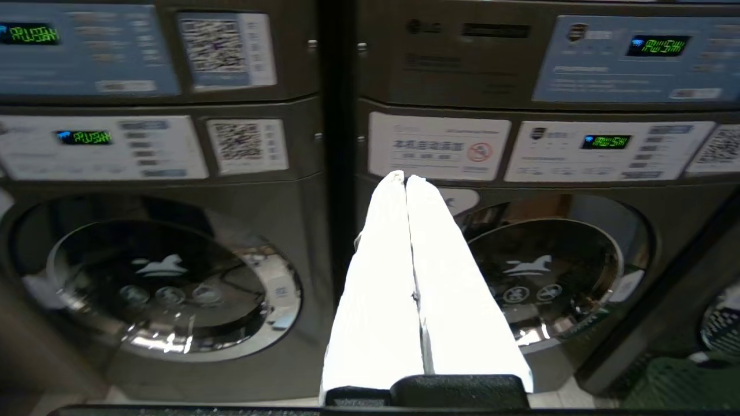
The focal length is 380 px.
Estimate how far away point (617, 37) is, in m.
0.445
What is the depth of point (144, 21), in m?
0.425
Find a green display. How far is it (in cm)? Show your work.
Pixel: (605, 141)
Edge pixels: (583, 142), (628, 142)
Size in pixels = 628 − 583 = 45 px
Physical size ≈ 6.9 cm
Depth = focal length × physical size / size in pixels = 380 × 6.9 / 45 = 58.3 cm
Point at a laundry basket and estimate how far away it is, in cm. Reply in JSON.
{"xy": [676, 384], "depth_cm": 106.6}
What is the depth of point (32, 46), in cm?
43.9
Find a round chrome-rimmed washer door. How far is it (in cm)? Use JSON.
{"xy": [544, 278], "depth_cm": 80.4}
